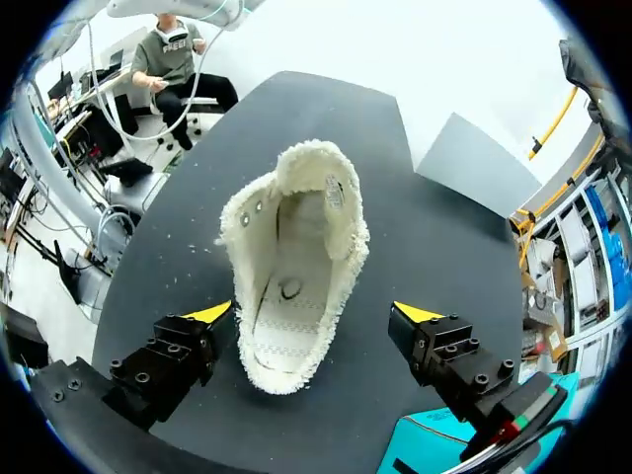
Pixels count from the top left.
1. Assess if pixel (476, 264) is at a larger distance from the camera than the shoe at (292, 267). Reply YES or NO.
YES
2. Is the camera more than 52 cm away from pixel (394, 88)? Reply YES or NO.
YES
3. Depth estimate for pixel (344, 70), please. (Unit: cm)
That's 110.6 cm.
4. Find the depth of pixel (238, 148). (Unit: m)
Around 0.297 m.
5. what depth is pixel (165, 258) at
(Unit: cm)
I'd say 19.6 cm.
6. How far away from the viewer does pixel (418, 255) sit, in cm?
25.2 cm from the camera.
